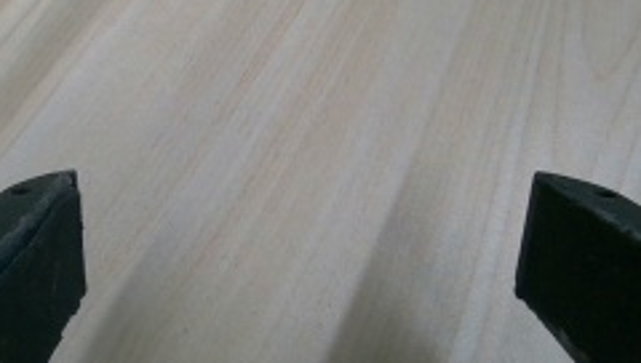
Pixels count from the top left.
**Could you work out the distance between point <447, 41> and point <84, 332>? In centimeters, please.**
11.6 cm.

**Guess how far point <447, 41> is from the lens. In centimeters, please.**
16.0 cm.

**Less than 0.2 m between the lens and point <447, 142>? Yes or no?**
Yes.

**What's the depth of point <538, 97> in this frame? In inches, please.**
6.2 in.

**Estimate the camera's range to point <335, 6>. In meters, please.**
0.158 m.

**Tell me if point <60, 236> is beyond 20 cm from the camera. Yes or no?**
No.

